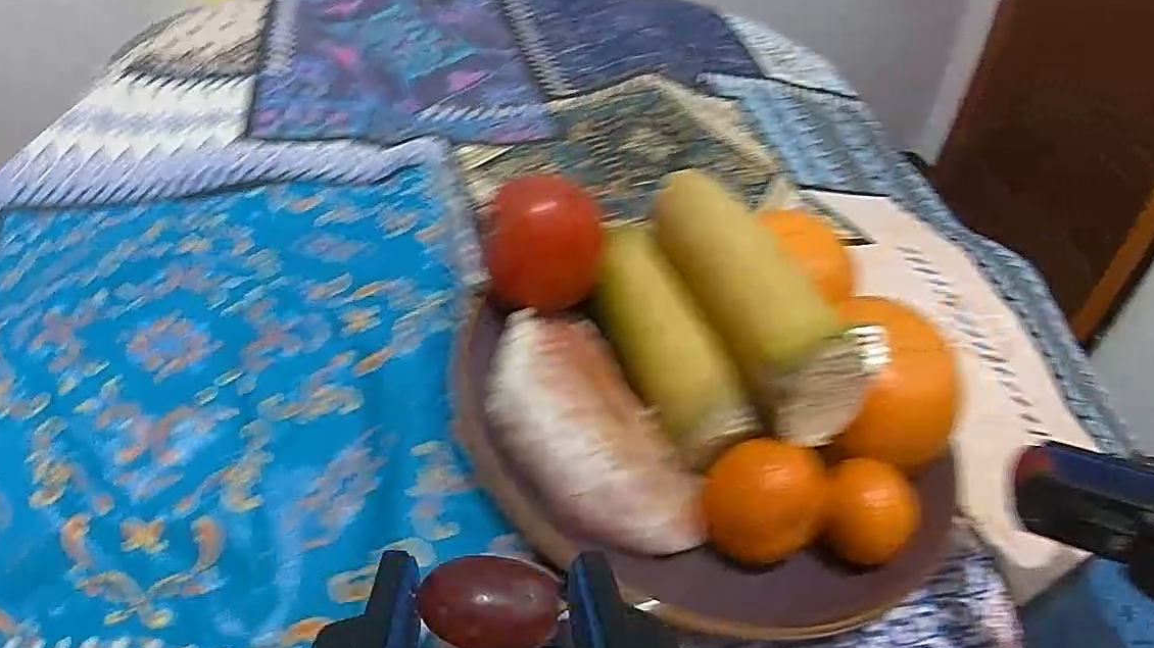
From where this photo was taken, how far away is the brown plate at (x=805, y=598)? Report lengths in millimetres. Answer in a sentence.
The estimated depth of the brown plate at (x=805, y=598) from the camera is 163 millimetres.

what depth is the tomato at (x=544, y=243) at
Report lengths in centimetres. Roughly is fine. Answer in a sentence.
Relative to the camera, the tomato at (x=544, y=243) sits at a depth of 21 centimetres.

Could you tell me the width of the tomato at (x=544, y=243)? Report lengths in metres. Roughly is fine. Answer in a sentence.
The real-world width of the tomato at (x=544, y=243) is close to 0.04 metres.

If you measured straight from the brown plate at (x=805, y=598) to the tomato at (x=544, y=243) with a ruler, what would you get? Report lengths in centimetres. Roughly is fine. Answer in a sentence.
Taking depth into account, the brown plate at (x=805, y=598) and the tomato at (x=544, y=243) are 14 centimetres apart.

